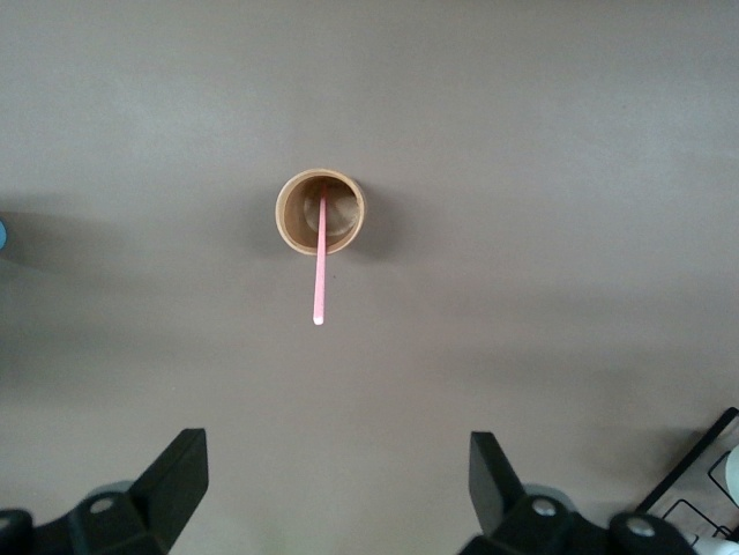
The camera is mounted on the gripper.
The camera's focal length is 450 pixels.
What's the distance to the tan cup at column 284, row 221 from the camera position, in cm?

41.8 centimeters or so.

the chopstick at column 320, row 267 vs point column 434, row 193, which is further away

Point column 434, row 193, I'd say.

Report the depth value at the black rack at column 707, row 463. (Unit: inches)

Estimated at 22.9 inches.

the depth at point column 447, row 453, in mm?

596 millimeters, roughly.

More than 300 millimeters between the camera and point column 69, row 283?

yes

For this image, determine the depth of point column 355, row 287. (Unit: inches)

The depth is 21.8 inches.

